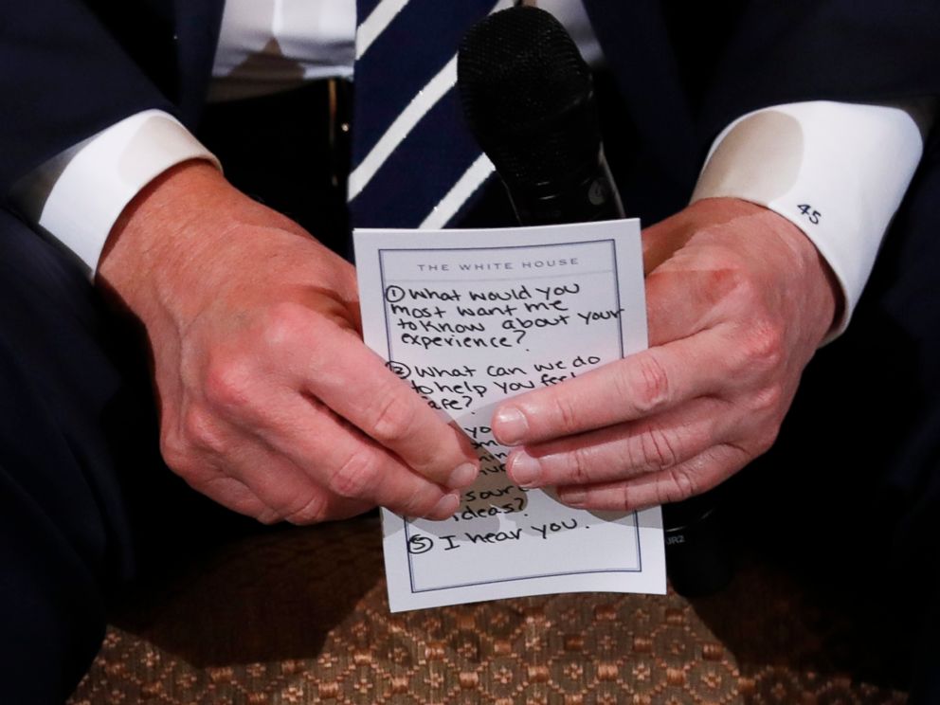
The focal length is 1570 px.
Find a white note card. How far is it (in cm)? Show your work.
Pixel: (491, 359)
Endpoints: (494, 231), (522, 595)
Size in the image = √((522 - 494)² + (595 - 231)²) = 365 px
Real size ≈ 13.7 cm
Distance from the camera = focal length × real size / size in the image = 1570 × 13.7 / 365 = 58.9 cm
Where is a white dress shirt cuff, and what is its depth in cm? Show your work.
Pixel: (822, 176)
Endpoints: (718, 136), (898, 205)
Size in the image = √((898 - 718)² + (205 - 136)²) = 193 px
Real size ≈ 8.4 cm
Distance from the camera = focal length × real size / size in the image = 1570 × 8.4 / 193 = 68.3 cm
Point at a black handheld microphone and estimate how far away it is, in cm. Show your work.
Pixel: (566, 186)
Endpoints: (499, 15), (713, 588)
Size in the image = √((713 - 499)² + (588 - 15)²) = 612 px
Real size ≈ 22.7 cm
Distance from the camera = focal length × real size / size in the image = 1570 × 22.7 / 612 = 58.2 cm
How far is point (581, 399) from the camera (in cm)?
59.0
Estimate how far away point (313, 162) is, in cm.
81.9
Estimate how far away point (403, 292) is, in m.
0.572
